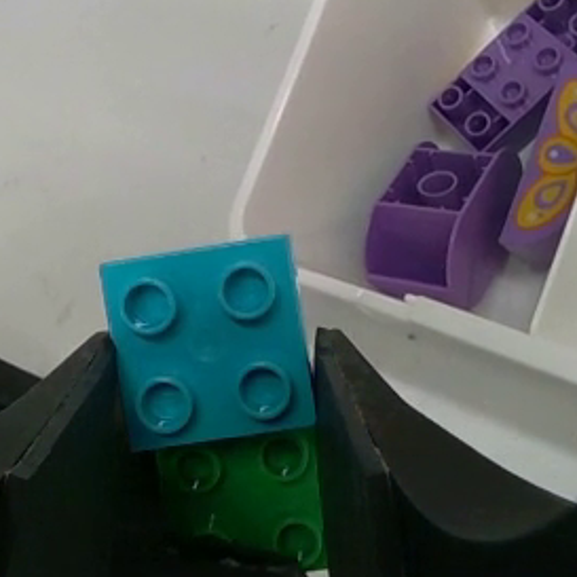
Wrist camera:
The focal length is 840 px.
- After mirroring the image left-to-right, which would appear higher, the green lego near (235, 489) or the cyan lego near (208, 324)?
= the cyan lego
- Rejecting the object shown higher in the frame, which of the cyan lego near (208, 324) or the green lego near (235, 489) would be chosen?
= the green lego
